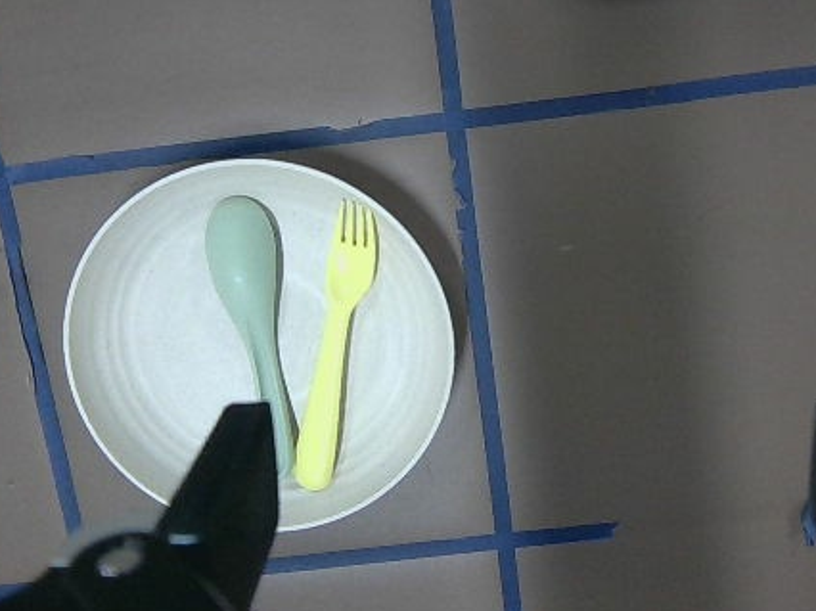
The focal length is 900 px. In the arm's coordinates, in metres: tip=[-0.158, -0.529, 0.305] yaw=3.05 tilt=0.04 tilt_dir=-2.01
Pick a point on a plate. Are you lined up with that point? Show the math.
Plate: at (135, 361)
Spot straight below the gripper: (506, 179)
Offset right in the picture: about -0.197 m
Offset up in the picture: about -0.093 m
Picture right, in the arm's axes = (cos(yaw), sin(yaw)) = (cos(3.05), sin(3.05)) = (-0.996, 0.091)
Picture up, in the arm's axes = (-sin(yaw), cos(yaw)) = (-0.091, -0.996)
Move = offset right * picture right + offset up * picture up = -0.197 * (-0.996, 0.091) + (-0.093) * (-0.091, -0.996) = (0.205, 0.075) m
Goal = tip + move = (-0.158, -0.529) + (0.205, 0.075) = (0.047, -0.454) m
Length of the move = sqrt(0.205^2 + 0.075^2) = 0.218 m
Lined up (within 0.02 m)? 0.218 >= 0.02, so no
